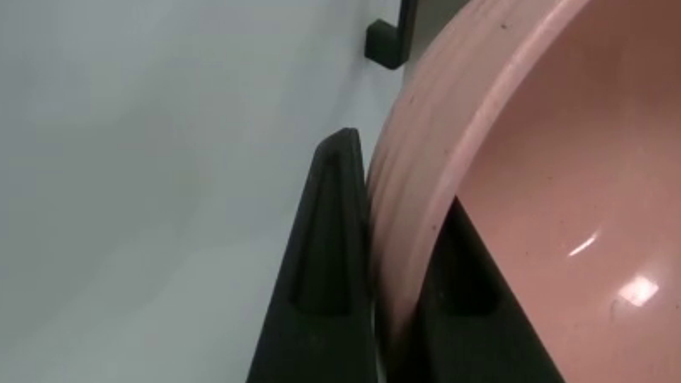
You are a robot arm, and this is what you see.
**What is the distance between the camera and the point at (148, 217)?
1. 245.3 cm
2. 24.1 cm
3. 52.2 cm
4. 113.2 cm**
2.

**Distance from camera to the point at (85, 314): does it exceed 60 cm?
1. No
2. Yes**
1.

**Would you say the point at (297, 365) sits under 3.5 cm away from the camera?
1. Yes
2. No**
2.

